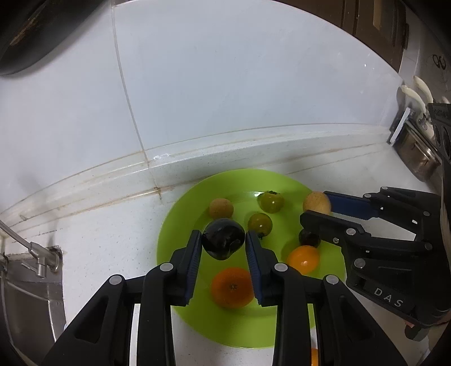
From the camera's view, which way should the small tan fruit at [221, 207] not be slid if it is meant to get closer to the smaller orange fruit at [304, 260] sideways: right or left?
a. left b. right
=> a
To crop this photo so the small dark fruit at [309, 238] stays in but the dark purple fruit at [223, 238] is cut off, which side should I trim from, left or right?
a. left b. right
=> a
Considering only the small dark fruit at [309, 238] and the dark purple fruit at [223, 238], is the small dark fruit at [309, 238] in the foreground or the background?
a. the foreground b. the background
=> b
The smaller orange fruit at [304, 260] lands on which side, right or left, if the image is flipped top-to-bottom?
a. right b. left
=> a
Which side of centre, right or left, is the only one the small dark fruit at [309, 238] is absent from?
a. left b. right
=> a
